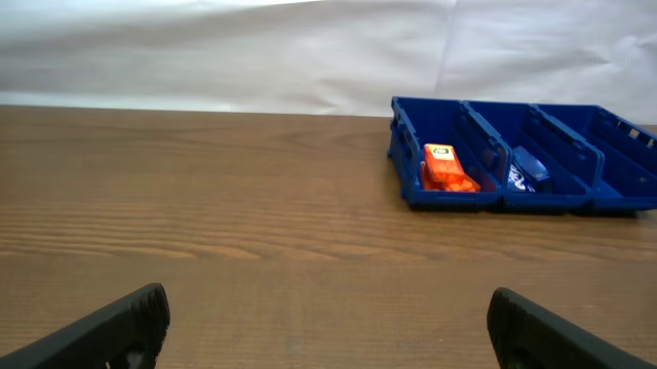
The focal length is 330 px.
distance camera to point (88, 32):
51.8 centimeters
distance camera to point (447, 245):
33.8 centimeters
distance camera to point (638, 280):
31.1 centimeters
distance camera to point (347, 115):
59.4 centimeters
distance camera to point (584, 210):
38.3 centimeters
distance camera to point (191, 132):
51.8 centimeters
